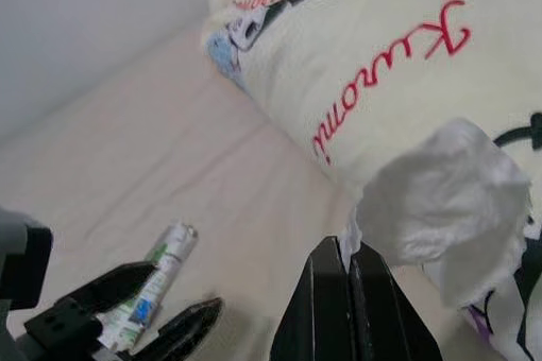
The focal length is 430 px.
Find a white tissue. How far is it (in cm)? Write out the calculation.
Position in the image: (446, 207)
Edge pixels: (424, 263), (476, 127)
Size in the image = √((476 - 424)² + (263 - 127)²) = 146 px
Actual size ≈ 4.0 cm
Depth = focal length × actual size / size in the image = 430 × 4.0 / 146 = 11.8 cm
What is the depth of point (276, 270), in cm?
36.9
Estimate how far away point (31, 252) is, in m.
0.19
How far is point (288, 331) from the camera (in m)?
0.08
